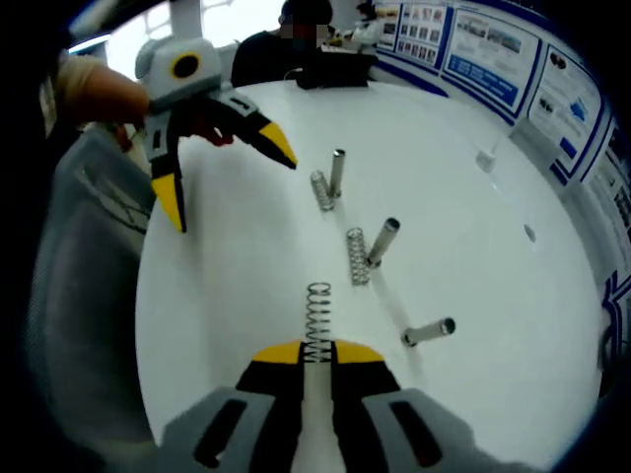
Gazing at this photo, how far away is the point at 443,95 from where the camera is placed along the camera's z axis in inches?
70.21

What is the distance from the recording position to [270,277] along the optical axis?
0.580ft

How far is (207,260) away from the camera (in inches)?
7.13

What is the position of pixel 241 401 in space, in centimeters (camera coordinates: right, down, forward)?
(-2.4, 4.9, 4.7)

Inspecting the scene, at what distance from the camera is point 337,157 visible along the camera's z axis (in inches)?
7.24

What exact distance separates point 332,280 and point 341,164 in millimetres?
111

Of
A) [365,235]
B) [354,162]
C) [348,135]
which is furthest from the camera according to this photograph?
[348,135]

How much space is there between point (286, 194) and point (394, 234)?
0.445 feet

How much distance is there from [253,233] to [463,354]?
0.24 m

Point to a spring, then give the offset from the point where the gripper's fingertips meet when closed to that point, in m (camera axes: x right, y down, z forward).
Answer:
(315, 317), offset (-0.007, -0.001, 0.035)

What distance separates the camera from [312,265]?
0.18 meters

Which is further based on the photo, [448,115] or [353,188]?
[448,115]

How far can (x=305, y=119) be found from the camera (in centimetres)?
34.0

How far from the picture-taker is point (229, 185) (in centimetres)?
23.6

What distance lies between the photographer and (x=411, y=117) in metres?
0.40

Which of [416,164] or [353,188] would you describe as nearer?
[353,188]

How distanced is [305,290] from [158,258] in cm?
16.7

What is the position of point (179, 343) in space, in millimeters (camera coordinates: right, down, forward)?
(-122, 88, 136)
